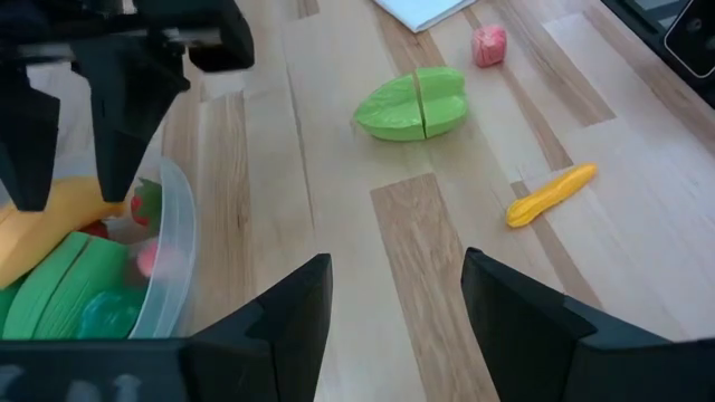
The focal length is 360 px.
Straight-line range from the fingertips to the banana at (x=34, y=230): 21.7 cm.
